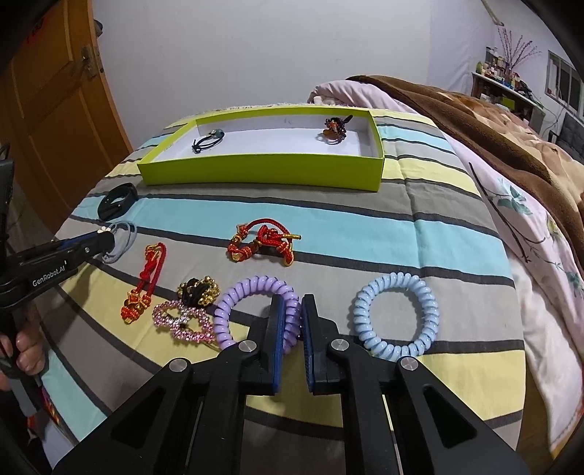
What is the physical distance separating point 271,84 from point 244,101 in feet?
0.609

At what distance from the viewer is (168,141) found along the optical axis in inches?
10.54

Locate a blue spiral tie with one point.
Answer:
[396,314]

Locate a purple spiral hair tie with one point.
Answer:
[248,289]

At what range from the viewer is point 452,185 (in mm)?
182

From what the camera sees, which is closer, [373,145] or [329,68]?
[373,145]

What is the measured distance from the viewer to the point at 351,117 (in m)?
0.257

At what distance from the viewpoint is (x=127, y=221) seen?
0.201m

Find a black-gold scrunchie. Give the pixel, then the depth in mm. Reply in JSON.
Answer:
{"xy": [199, 291], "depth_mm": 130}

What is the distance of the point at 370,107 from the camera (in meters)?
0.457

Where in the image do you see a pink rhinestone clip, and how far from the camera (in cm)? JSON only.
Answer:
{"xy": [183, 322], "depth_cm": 12.3}

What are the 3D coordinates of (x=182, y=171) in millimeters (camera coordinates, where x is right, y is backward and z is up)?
(-115, -212, 80)

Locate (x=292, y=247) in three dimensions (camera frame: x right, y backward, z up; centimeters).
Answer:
(0.2, -15.7, -0.1)

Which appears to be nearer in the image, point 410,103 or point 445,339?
point 445,339

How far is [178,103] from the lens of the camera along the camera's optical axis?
96.7 centimetres

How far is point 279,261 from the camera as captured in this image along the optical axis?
0.495ft

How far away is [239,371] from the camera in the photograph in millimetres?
65

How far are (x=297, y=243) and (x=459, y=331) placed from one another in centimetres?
12.5

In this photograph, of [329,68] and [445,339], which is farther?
[329,68]

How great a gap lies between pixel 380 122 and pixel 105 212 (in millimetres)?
408

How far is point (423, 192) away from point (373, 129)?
0.099 meters

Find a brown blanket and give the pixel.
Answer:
(475,121)
